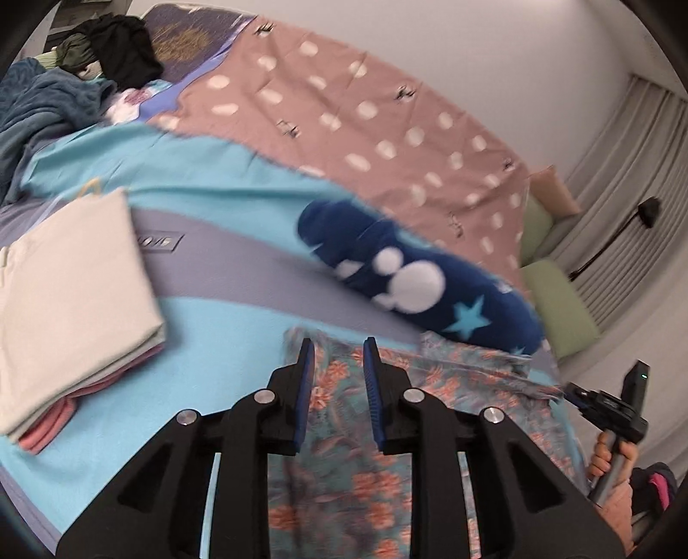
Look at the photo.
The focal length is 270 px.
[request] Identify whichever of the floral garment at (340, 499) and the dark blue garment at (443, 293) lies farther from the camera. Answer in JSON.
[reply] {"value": "dark blue garment"}
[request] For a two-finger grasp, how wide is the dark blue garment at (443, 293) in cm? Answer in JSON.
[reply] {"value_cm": 9.3}
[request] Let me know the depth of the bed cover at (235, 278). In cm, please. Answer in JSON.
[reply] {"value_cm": 25.1}
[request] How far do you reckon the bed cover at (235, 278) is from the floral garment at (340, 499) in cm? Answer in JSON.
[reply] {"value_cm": 21.6}
